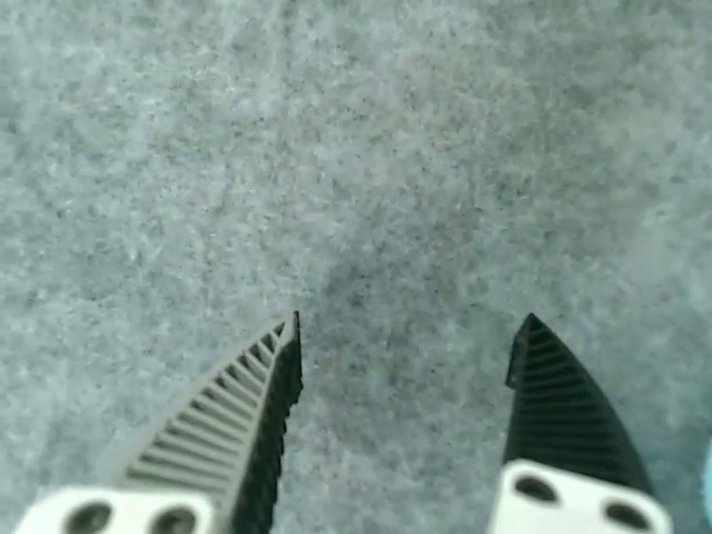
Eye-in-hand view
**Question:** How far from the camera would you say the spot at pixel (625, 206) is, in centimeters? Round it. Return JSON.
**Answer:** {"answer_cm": 12}

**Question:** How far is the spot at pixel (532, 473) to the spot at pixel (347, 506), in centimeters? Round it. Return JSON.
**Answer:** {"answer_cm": 7}

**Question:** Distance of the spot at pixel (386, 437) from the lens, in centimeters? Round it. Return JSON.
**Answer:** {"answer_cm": 13}

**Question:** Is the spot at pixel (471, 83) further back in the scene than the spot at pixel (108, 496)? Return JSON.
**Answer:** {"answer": true}

